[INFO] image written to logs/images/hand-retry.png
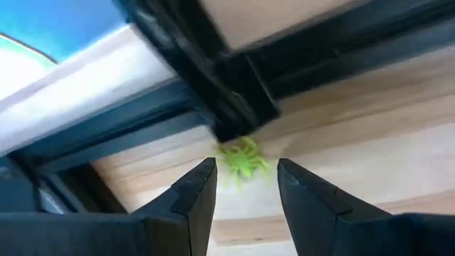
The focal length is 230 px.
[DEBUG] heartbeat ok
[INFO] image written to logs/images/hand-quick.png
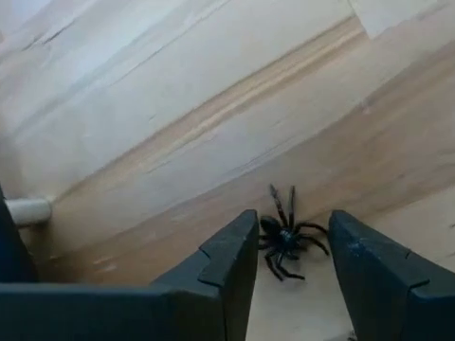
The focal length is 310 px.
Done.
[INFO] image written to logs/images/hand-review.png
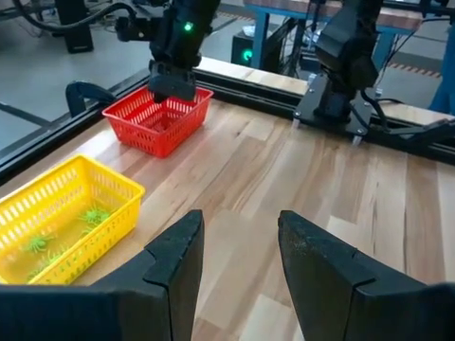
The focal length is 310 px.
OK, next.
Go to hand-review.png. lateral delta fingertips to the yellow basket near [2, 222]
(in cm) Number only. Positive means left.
+23.7
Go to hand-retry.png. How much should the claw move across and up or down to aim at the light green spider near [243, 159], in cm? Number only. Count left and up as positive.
(+0.3, +0.3)
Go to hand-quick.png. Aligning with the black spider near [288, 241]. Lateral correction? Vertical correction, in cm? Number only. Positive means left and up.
(+0.5, -0.2)
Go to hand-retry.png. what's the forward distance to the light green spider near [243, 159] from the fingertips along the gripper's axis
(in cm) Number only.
0.5
